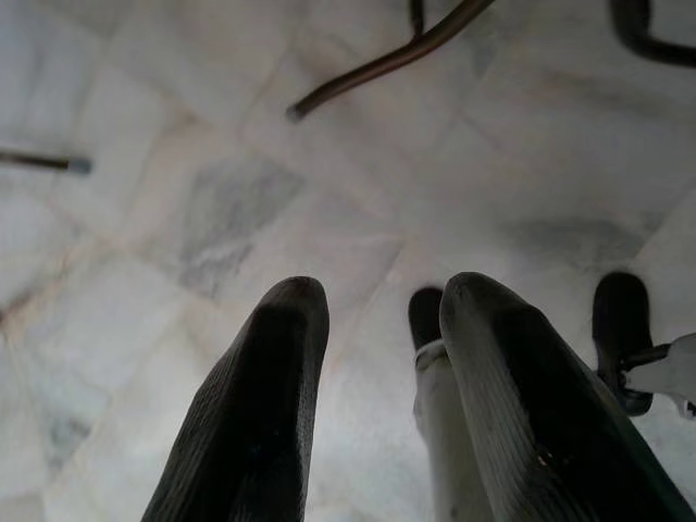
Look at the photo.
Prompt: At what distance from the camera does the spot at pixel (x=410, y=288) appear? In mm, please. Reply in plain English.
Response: The spot at pixel (x=410, y=288) lies at roughly 665 mm from the camera.

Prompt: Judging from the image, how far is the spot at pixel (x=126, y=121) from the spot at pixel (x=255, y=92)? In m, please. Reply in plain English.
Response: The estimated distance from the spot at pixel (x=255, y=92) to the spot at pixel (x=126, y=121) is 0.256 m.

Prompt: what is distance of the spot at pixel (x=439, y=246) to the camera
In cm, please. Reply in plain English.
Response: The z-distance from the camera to the spot at pixel (x=439, y=246) is 65.9 cm.

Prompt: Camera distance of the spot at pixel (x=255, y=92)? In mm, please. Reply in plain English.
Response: Looking through the camera, the spot at pixel (x=255, y=92) is about 728 mm away.

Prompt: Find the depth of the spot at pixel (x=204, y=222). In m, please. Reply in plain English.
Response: The distance between the lens and the spot at pixel (x=204, y=222) is 0.721 m.

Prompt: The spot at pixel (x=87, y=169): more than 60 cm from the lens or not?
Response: Yes

